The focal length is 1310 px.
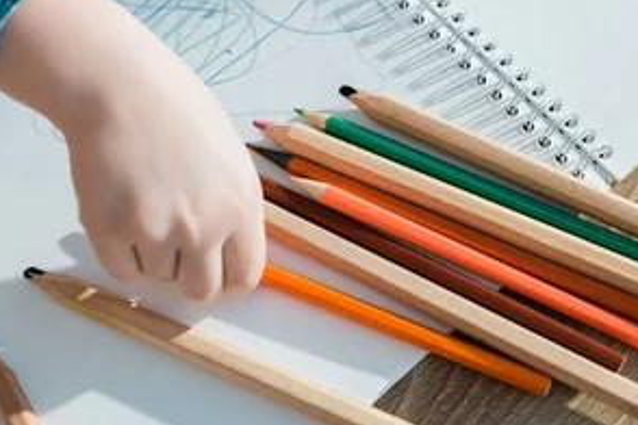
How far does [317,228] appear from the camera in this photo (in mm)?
599

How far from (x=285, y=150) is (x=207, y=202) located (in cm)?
9

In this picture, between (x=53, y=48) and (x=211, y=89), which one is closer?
(x=53, y=48)

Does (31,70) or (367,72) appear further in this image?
(367,72)

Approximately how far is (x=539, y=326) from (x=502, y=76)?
0.13 metres

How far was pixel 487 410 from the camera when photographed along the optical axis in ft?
1.89

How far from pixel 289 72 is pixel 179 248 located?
0.13 metres

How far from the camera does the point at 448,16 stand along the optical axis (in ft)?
2.12

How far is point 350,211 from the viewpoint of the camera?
0.59 meters

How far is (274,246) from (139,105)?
4.6 inches

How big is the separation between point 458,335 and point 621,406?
3.1 inches

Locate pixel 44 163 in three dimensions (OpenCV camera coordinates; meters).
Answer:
(-0.13, -0.02, 0.64)

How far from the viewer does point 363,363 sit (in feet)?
1.92

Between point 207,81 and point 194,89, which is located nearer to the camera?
point 194,89

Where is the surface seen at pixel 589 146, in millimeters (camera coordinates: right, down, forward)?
(127, -31, 613)

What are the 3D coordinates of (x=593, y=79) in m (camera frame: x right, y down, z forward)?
(0.13, -0.06, 0.63)

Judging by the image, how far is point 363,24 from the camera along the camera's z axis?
0.65 meters

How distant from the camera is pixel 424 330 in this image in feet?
1.91

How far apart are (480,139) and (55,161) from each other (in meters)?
0.21

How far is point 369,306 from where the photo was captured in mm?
590

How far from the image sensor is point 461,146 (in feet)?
1.98
